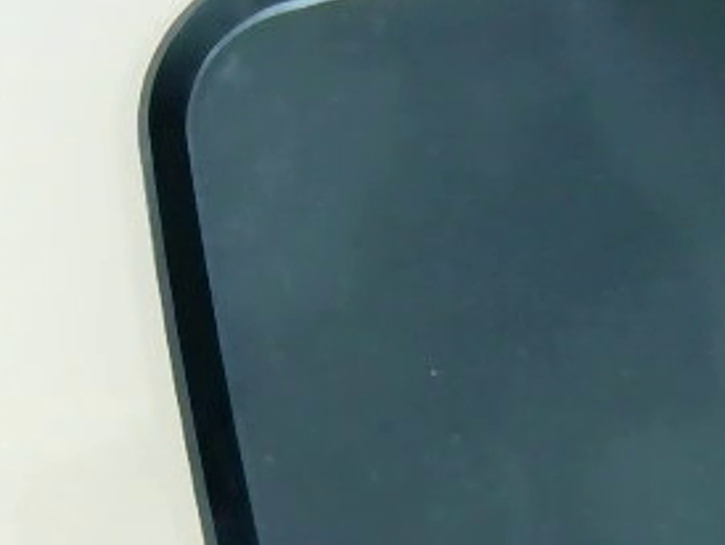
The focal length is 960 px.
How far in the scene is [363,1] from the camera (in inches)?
13.70

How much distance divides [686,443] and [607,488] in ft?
0.10

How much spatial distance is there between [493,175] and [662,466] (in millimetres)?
112

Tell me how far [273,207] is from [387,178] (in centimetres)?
4.1

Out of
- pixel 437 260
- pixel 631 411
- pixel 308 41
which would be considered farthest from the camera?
pixel 308 41

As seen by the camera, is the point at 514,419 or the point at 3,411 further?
the point at 3,411

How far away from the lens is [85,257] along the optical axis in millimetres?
348

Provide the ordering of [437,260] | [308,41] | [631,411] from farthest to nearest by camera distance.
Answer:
[308,41] > [437,260] > [631,411]

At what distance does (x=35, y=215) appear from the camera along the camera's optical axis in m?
0.36

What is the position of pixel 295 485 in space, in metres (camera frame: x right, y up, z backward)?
(-0.023, -0.069, -0.309)

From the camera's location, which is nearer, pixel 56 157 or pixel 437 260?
pixel 437 260

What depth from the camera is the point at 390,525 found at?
0.30 m

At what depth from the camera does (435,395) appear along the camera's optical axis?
0.31 metres

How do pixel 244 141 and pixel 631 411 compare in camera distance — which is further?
pixel 244 141

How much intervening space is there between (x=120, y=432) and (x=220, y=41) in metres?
0.15

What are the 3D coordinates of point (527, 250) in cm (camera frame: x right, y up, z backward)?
(5.4, 0.8, -31.4)

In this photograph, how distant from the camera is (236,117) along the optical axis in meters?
0.34

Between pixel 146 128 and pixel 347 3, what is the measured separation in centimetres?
8.7

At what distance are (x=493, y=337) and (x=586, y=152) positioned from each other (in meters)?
0.07

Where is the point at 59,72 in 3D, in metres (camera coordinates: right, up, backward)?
(-0.124, 0.081, -0.370)

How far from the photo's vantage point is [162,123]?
1.120 feet

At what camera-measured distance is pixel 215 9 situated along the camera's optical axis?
0.35 meters

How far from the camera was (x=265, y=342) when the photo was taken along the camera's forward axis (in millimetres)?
322
